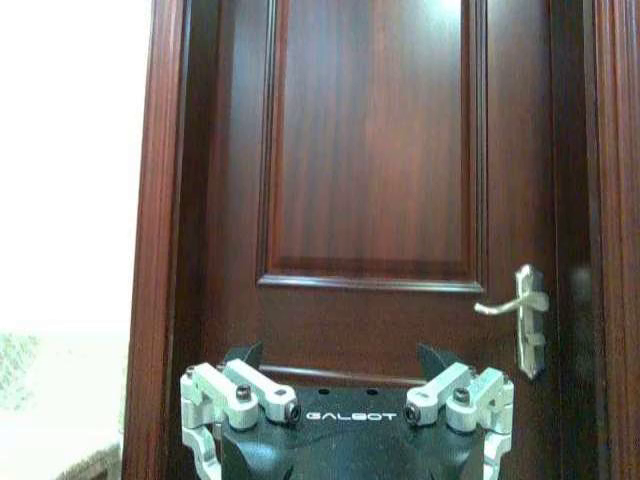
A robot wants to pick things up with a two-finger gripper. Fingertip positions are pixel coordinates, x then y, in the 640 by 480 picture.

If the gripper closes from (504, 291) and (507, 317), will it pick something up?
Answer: Yes

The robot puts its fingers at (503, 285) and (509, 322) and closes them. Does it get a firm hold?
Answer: Yes

